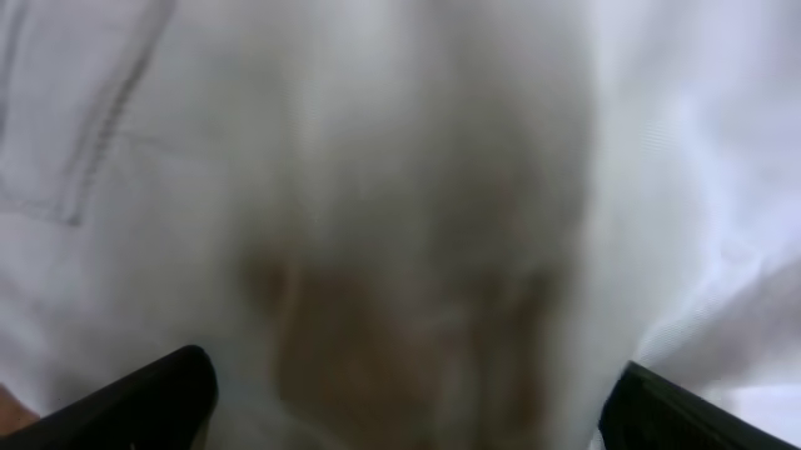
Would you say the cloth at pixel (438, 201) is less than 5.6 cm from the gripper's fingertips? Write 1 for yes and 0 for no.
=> 1
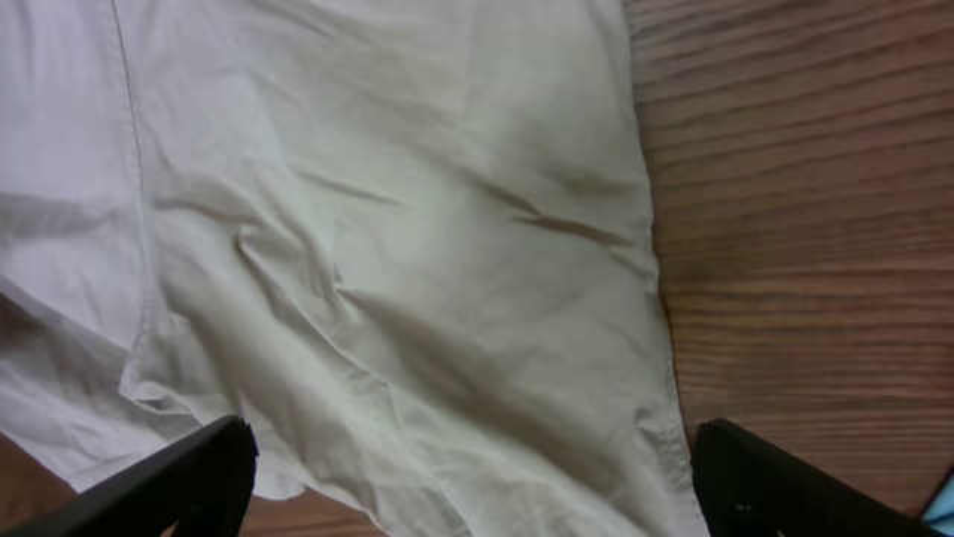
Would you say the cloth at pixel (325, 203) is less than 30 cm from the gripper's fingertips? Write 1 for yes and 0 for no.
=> 1
